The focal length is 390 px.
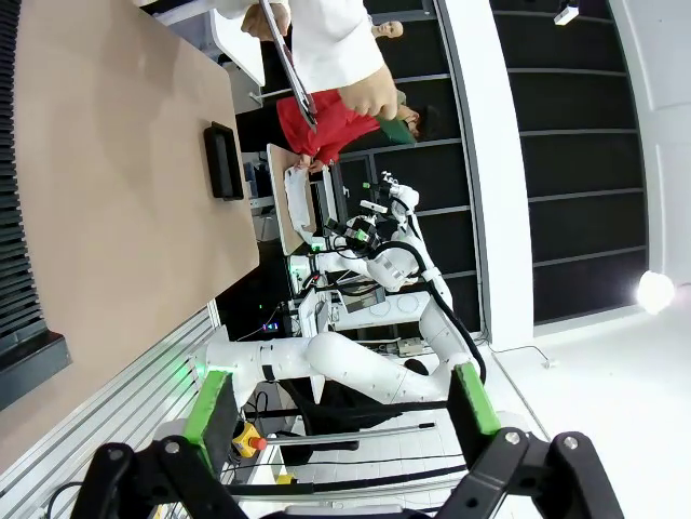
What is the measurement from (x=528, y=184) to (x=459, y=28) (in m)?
2.127

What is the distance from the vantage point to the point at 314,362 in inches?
36.89

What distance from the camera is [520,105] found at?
427.3cm

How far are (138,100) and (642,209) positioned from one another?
19.805ft

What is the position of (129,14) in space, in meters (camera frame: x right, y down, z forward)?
(-0.373, -0.433, 0.502)

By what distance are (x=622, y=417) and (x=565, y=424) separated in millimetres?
590

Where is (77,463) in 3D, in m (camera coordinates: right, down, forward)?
(-0.419, 0.309, 0.452)

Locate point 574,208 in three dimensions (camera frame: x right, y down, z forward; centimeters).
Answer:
(302.2, -75.2, 449.9)

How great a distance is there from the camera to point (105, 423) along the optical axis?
0.551 m

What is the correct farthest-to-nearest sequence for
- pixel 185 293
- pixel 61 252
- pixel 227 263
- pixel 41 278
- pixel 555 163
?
pixel 555 163
pixel 227 263
pixel 185 293
pixel 61 252
pixel 41 278

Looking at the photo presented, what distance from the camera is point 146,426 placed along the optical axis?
0.666 meters

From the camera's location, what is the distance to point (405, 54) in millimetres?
4357

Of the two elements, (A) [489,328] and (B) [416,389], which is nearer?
(B) [416,389]

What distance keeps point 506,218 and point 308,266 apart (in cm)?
320.7

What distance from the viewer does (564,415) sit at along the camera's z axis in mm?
3134

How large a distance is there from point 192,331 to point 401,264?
596mm

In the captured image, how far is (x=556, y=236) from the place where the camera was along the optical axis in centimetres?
459.5

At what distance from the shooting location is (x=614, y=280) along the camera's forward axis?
465.2 centimetres

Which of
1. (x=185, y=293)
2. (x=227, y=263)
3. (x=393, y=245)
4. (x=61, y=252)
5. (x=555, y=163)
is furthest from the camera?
(x=555, y=163)

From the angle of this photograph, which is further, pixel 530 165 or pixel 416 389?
pixel 530 165

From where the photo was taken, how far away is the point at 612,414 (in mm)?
2888

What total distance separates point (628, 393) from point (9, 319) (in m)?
4.450

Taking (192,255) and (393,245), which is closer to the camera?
(192,255)
